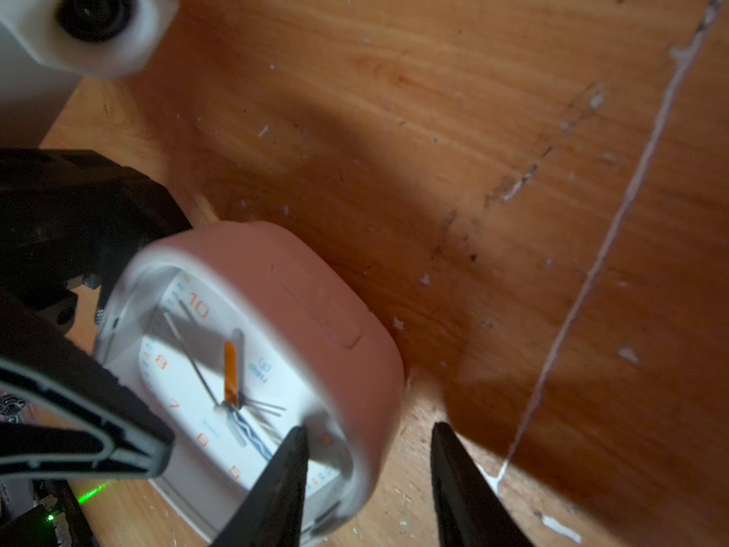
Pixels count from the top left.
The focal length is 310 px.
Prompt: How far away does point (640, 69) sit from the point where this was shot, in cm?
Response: 6.9 centimeters

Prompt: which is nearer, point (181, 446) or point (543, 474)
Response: Point (543, 474)

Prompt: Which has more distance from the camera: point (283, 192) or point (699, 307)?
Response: Point (283, 192)

